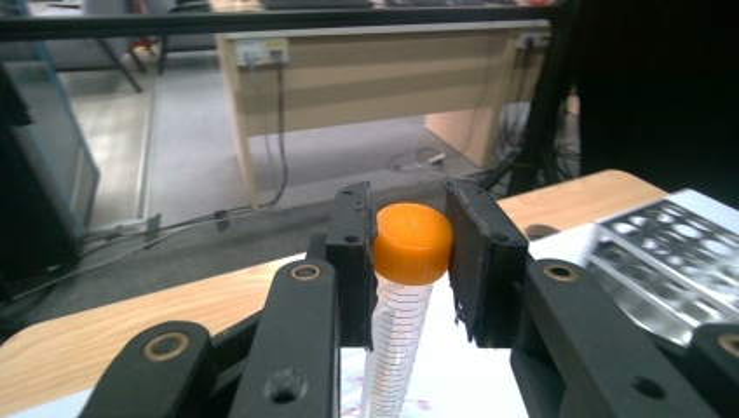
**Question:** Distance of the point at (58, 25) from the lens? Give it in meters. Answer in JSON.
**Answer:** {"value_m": 0.72}

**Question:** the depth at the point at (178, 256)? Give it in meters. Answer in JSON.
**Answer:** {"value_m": 1.36}

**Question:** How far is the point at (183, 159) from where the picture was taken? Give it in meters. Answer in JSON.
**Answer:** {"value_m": 1.98}

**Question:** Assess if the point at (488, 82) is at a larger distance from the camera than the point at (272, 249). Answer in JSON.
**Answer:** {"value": true}

